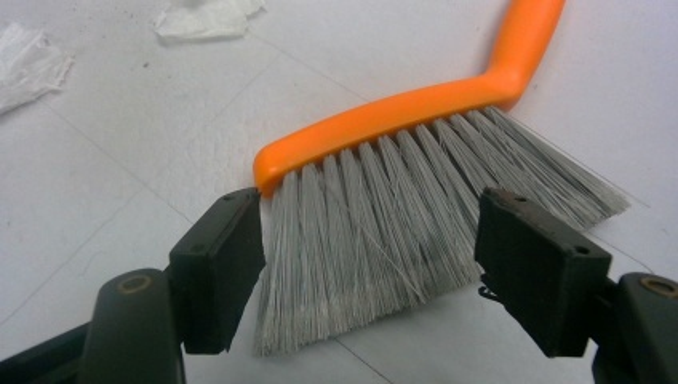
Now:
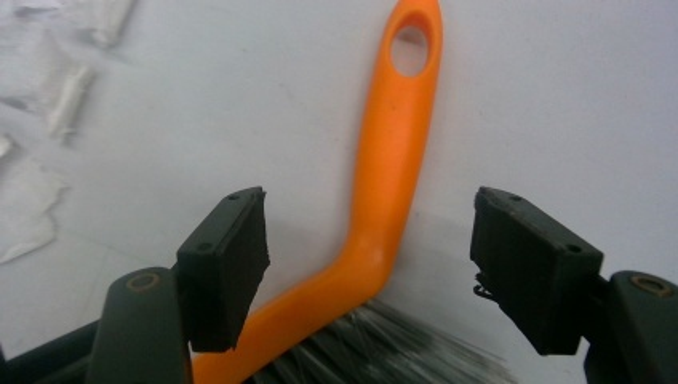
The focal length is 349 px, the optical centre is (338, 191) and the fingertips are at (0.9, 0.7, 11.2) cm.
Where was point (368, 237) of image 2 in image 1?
[508, 64]
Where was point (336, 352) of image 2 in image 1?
[478, 142]
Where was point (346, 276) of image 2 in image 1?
[490, 81]
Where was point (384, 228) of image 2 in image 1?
[520, 63]
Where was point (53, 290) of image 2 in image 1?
[227, 68]
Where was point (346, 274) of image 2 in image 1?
[490, 80]
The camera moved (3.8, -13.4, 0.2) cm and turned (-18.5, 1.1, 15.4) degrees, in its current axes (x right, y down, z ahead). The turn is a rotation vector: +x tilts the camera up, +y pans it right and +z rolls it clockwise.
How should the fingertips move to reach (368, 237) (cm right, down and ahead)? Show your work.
In image 1: (508, 64)
Lens distortion: small
Without the rotation = (508, 64) rotated by (18.5, -1.1, -15.4) degrees = (472, -137)
Shift in y = -137 - 237 = -374 px
Pixels from centre = -137 - 191 = -328 px
Depth = (focal length * move down - pixels from centre * move ahead) / shift = (349 * (-13.4) - (-328) * 0.2) / (-374) = (-4676.6 - (-65.6)) / (-374) = -4611 / (-374) = 12.3 cm
Right of the camera = (x - centre x) * depth / focal length = (368 - 338) * 12.3 / 349 = 1.1 cm
Down from the camera = (y - centre y) * depth / focal length = (237 - 191) * 12.3 / 349 = 1.6 cm
From the fingertips = (right, down, depth) - fingertips = (1.1, 1.6, 12.3) - (0.9, 0.7, 11.2) = (0.2, 0.9, 1.1) cm
Between the fingers? maybe
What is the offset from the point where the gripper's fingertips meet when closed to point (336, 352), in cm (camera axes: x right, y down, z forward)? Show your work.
In image 1: (478, 142)
Lens distortion: small
Without the rotation = (478, 142) rotated by (18.5, -1.1, -15.4) degrees = (451, -22)
Shift in y = -22 - 352 = -374 px
Pixels from centre = -22 - 191 = -213 px
Depth = (focal length * move down - pixels from centre * move ahead) / shift = (349 * (-13.4) - (-213) * 0.2) / (-374) = (-4676.6 - (-42.6)) / (-374) = -4634 / (-374) = 12.4 cm
Right of the camera = (x - centre x) * depth / focal length = (336 - 338) * 12.4 / 349 = -0.1 cm
Down from the camera = (y - centre y) * depth / focal length = (352 - 191) * 12.4 / 349 = 5.7 cm
From the fingertips = (right, down, depth) - fingertips = (-0.1, 5.7, 12.4) - (0.9, 0.7, 11.2) = (-1.0, 5.0, 1.2) cm
Between the fingers? no
